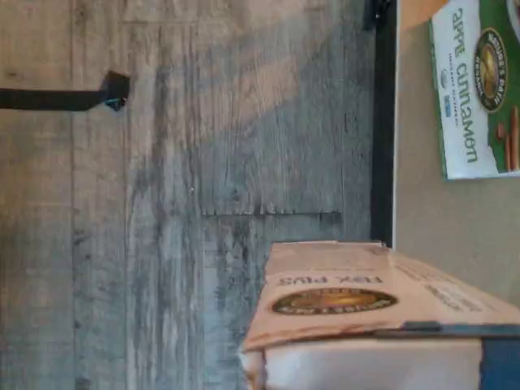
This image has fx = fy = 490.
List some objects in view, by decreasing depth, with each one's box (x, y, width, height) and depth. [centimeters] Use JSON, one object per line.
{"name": "black metal leg", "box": [0, 72, 130, 39], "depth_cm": 45.1}
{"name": "green white oatmeal box", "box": [431, 0, 89, 180], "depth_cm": 31.1}

